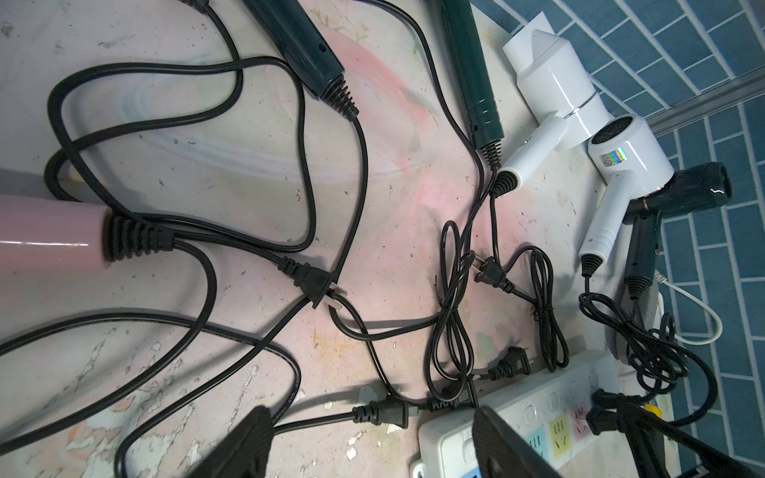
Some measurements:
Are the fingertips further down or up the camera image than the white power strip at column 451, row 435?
The fingertips are further up in the camera image.
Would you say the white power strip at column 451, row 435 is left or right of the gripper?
Looks like right.
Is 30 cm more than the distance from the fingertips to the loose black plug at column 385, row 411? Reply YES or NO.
YES
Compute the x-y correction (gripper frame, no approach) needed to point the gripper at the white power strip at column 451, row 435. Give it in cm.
It's 6.1 cm to the right and 12.5 cm down.
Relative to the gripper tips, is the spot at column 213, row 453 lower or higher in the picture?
The spot at column 213, row 453 is lower in the picture.
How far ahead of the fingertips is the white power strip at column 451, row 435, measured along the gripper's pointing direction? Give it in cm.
Roughly 6.7 cm.
